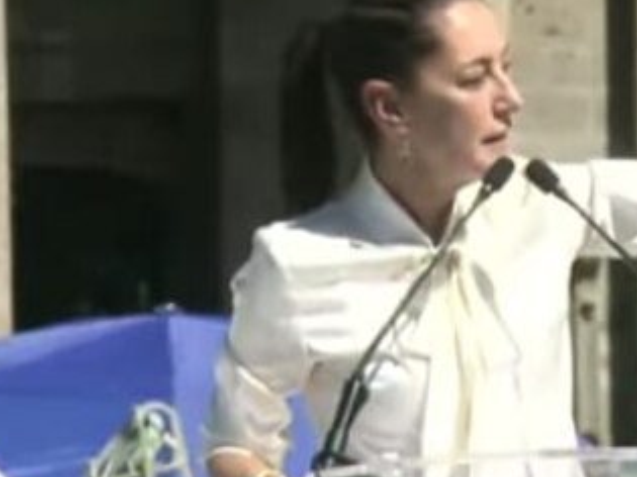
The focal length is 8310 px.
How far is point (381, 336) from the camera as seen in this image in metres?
12.6

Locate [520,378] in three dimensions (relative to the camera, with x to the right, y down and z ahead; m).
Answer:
(0.32, 0.22, 13.10)

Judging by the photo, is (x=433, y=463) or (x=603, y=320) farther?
(x=603, y=320)

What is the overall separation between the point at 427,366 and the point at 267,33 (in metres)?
54.4

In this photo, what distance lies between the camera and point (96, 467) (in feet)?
87.5

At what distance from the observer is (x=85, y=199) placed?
6937cm

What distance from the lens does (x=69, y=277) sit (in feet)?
222

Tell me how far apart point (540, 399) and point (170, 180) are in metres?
55.9

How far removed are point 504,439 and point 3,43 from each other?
3896 cm

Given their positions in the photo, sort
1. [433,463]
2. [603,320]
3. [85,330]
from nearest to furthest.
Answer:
[433,463], [85,330], [603,320]

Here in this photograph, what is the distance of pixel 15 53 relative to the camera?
220 feet

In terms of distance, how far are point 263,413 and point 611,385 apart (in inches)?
2039

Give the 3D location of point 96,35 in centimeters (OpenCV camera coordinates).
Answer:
(-181, -166, 6776)

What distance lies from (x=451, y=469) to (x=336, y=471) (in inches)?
13.9

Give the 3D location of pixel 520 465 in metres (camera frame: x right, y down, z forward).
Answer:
(0.30, 0.34, 12.31)

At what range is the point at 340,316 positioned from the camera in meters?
13.2

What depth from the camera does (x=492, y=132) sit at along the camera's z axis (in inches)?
513

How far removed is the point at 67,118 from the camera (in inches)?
2692

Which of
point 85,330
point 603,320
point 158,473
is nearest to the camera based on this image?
point 158,473

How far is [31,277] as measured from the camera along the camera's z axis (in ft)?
222

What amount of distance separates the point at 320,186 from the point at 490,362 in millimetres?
715

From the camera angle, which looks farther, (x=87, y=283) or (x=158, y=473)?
(x=87, y=283)

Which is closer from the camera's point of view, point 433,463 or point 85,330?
point 433,463
